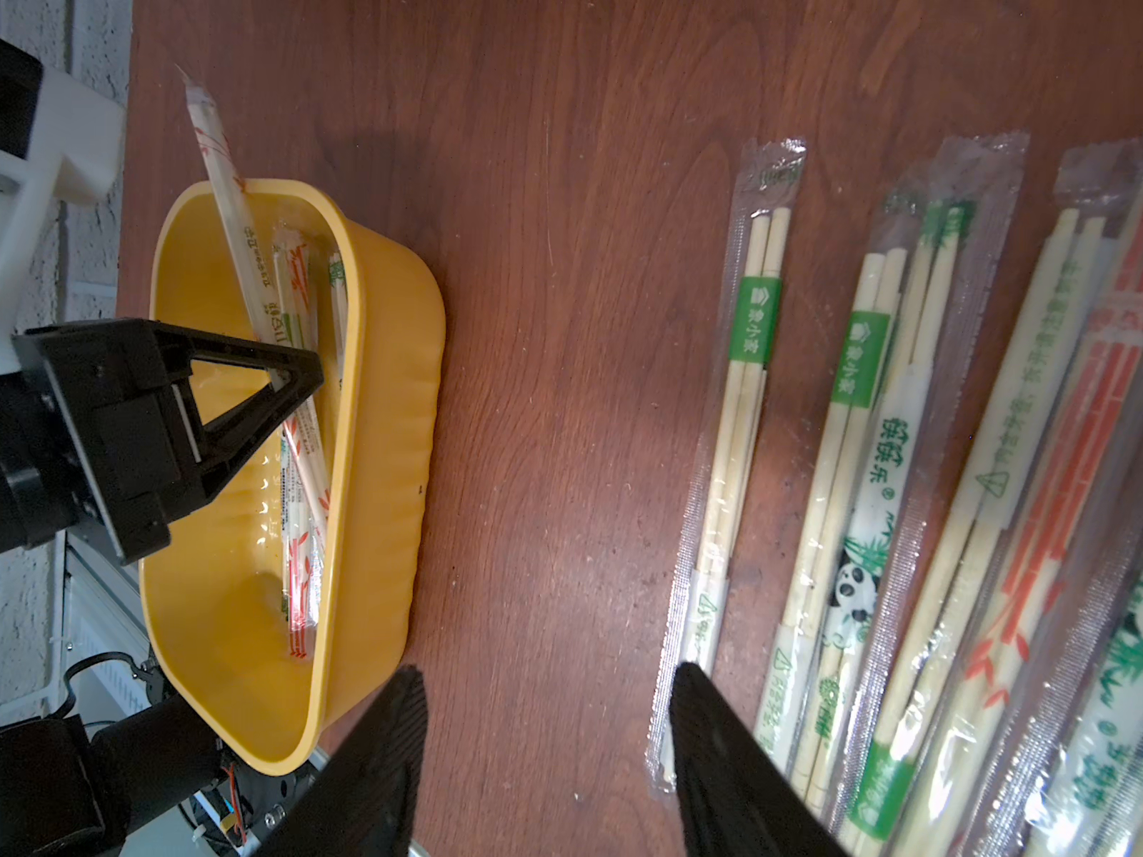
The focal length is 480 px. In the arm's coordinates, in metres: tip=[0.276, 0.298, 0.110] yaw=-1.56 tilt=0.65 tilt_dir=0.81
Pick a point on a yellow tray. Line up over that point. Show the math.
Yellow tray: pixel (267, 698)
Spot straight below the gripper: (683, 564)
Error right in the image ≈ -0.210 m
Error up in the image ≈ -0.091 m
Image right, in the arm's axes = (cos(yaw), sin(yaw)) = (cos(-1.56), sin(-1.56)) = (0.011, -1.000)
Image up, in the arm's axes = (-sin(yaw), cos(yaw)) = (1.000, 0.011)
Move = error right × image right + error up × image up = -0.210 × (0.011, -1.000) + (-0.091) × (1.000, 0.011) = (-0.093, 0.209) m
Goal = tip + move = (0.276, 0.298) + (-0.093, 0.209) = (0.183, 0.507) m
Distance to move = √((-0.093)² + 0.209²) = 0.229 m
Already lined up (within 0.02 m)? 0.229 ≥ 0.02, so no
